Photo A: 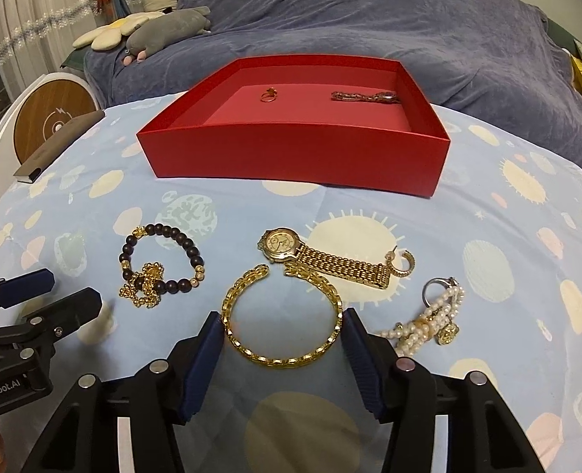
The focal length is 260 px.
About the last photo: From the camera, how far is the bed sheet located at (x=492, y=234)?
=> 15.3 cm
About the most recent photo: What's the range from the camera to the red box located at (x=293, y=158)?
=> 17.7 cm
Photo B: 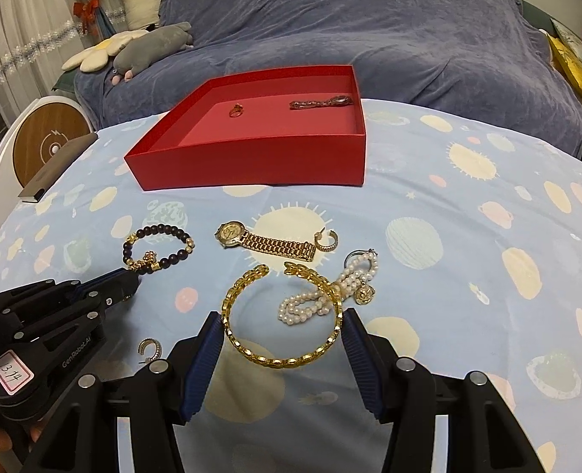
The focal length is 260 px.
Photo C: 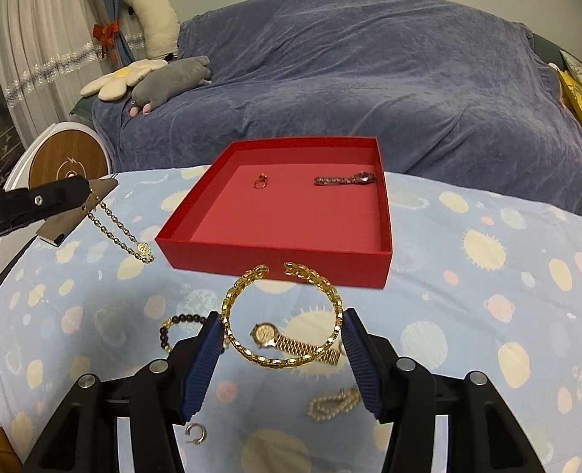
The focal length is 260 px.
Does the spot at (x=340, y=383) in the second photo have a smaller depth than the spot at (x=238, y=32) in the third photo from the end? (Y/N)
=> Y
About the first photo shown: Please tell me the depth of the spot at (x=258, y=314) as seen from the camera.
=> 13.2 cm
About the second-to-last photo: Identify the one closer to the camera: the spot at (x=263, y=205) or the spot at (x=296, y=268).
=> The spot at (x=296, y=268)
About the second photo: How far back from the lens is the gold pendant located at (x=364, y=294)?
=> 15.5 cm
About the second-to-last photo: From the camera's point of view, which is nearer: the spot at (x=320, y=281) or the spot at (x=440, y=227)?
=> The spot at (x=320, y=281)
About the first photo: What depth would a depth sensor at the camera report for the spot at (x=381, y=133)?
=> 14.7 cm
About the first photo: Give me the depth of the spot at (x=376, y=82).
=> 31.3 cm
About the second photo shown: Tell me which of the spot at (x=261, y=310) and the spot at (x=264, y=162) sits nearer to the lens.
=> The spot at (x=261, y=310)
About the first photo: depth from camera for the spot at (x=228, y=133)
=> 17.0 cm
